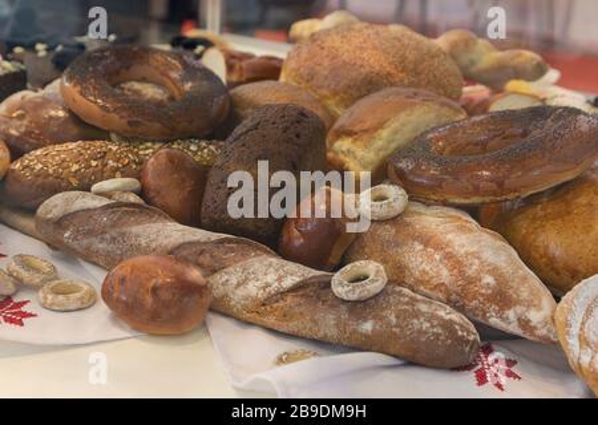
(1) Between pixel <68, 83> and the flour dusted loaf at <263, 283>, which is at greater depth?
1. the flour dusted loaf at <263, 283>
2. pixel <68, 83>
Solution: 2
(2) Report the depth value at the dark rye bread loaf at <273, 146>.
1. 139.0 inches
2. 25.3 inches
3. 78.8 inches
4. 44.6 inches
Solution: 4
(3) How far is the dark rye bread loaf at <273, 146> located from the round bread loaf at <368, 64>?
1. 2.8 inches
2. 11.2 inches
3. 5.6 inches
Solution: 2
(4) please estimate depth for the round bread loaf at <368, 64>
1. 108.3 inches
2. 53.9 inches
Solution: 2
